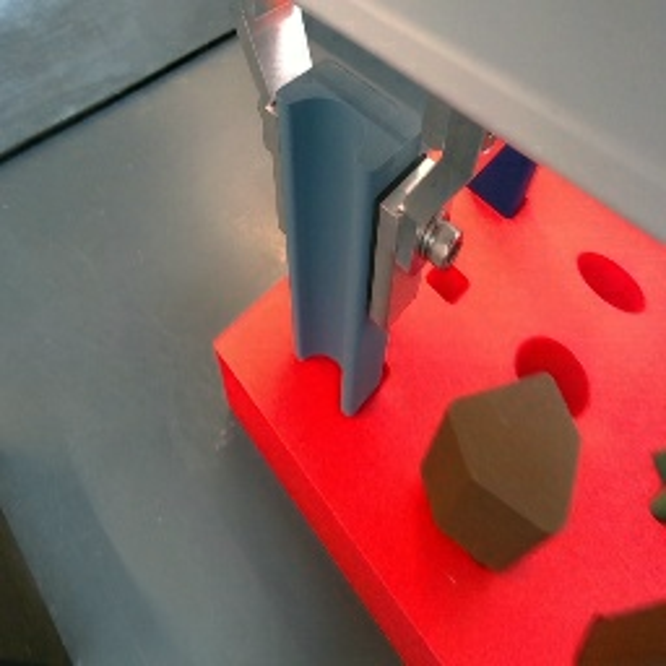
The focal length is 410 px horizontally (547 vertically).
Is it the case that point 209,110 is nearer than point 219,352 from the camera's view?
No

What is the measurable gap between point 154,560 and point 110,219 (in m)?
0.19

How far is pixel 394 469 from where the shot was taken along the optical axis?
173 mm

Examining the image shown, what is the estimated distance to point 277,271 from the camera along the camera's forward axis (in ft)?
0.93

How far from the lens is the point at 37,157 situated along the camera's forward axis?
12.83 inches

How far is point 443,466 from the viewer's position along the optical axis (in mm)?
139

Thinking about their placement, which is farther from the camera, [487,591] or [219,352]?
[219,352]

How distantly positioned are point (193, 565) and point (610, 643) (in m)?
0.17

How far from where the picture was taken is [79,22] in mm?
344

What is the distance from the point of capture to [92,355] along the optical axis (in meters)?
0.25

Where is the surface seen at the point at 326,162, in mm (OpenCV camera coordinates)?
(0, -43, 135)

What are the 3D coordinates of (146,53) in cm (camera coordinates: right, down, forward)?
(-16.5, -19.4, 37.2)

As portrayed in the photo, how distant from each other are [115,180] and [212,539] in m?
0.23

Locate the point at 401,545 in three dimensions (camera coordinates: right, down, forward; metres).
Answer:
(0.030, 0.063, 0.160)

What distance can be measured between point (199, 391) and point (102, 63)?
0.26 m

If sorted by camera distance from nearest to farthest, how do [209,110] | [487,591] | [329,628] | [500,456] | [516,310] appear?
1. [500,456]
2. [487,591]
3. [329,628]
4. [516,310]
5. [209,110]

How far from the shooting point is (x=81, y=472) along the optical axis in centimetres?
21.7

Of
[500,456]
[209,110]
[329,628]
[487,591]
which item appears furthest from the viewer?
[209,110]

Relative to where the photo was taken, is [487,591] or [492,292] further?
[492,292]

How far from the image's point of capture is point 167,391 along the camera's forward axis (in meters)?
0.24

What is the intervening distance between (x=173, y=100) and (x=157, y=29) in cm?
5.9

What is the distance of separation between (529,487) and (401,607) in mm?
61

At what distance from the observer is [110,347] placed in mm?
252
